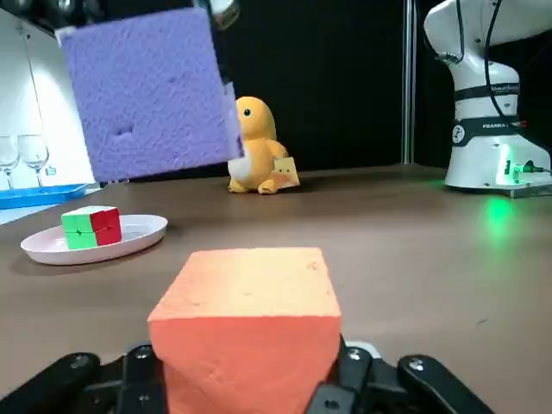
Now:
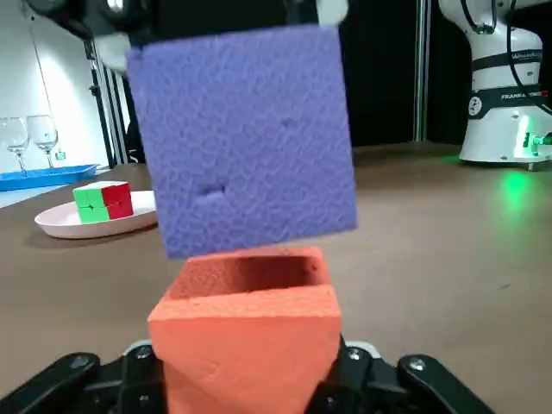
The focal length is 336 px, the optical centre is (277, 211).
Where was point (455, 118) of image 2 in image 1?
[441, 144]
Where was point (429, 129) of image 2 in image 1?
[416, 153]
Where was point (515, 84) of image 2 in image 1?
[496, 114]
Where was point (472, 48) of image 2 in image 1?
[454, 80]
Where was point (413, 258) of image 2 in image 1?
[397, 289]
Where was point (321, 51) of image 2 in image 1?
moved
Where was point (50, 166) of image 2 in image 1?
[39, 185]
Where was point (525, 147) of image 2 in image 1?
[507, 174]
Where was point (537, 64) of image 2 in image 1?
[515, 96]
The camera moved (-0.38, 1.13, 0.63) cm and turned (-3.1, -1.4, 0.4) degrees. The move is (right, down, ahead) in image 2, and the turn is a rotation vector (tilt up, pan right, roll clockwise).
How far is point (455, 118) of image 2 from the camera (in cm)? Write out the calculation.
In image 1: (441, 144)
Lens distortion: small
Without the rotation = (441, 144) rotated by (3.1, 1.4, -0.4) degrees = (453, 123)
Disparity in y = 123 - 118 = 5 px, too small to triangulate
Depth by eye ≈ 112.7 cm
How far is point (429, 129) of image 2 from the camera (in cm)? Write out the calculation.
In image 1: (416, 153)
Lens distortion: small
Without the rotation = (416, 153) rotated by (3.1, 1.4, -0.4) degrees = (427, 132)
Disparity in y = 132 - 129 = 3 px, too small to triangulate
Depth by eye ≈ 130.7 cm
